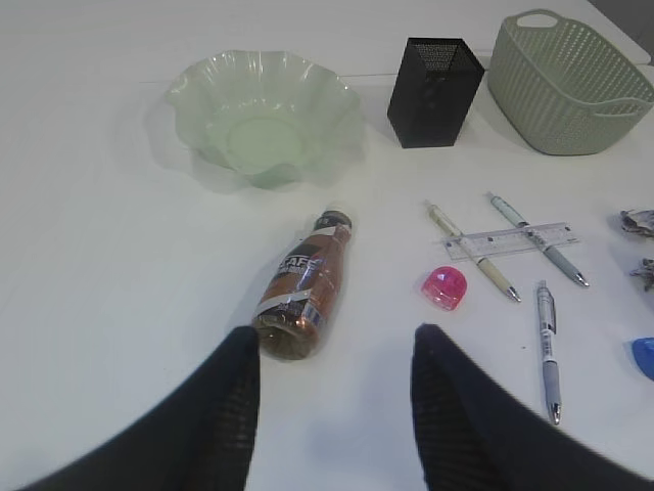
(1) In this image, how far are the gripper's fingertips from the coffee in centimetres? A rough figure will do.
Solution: 28 cm.
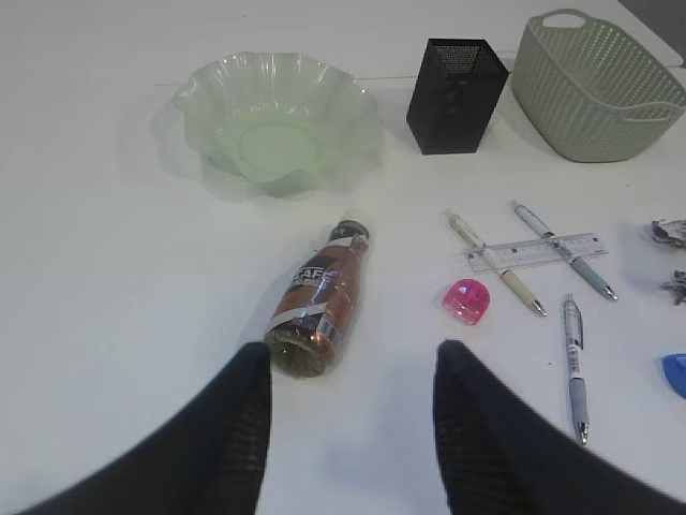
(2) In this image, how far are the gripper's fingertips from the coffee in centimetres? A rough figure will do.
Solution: 29 cm.
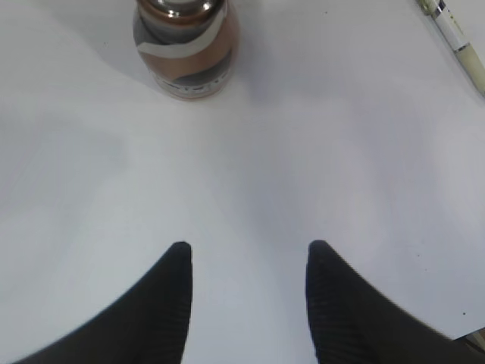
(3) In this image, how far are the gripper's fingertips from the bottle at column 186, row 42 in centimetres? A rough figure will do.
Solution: 10 cm.
